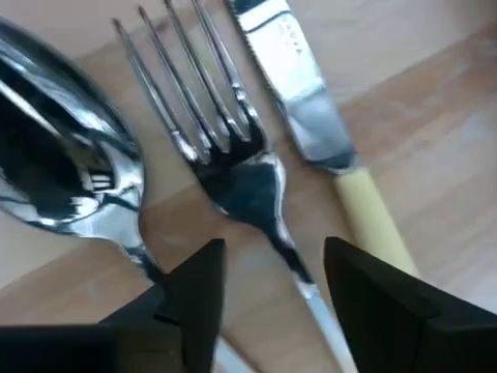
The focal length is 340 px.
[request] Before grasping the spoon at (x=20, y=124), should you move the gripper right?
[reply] No.
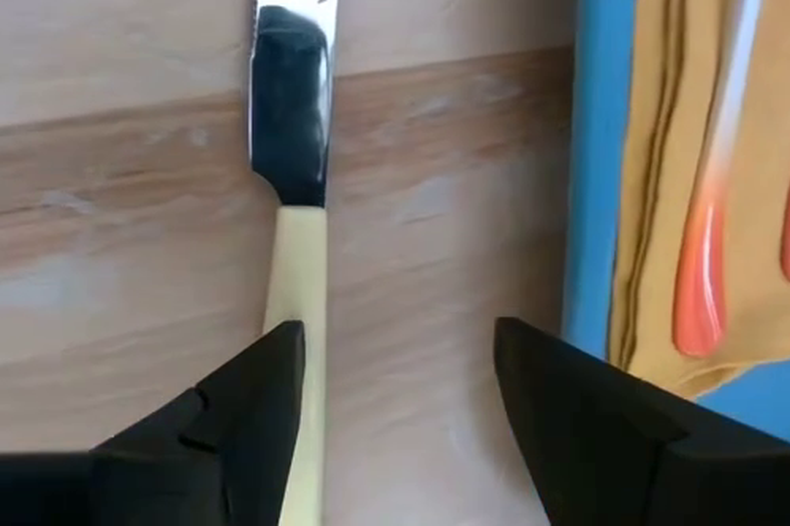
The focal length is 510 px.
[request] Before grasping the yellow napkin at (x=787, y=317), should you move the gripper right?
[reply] Yes.
